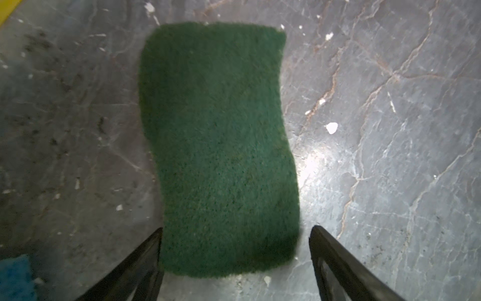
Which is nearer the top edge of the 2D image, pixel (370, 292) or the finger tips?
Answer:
The finger tips are nearer the top of the 2D image than pixel (370, 292).
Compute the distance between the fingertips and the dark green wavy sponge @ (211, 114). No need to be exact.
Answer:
About 3 inches from the dark green wavy sponge @ (211, 114).
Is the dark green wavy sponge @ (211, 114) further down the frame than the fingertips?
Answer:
No.
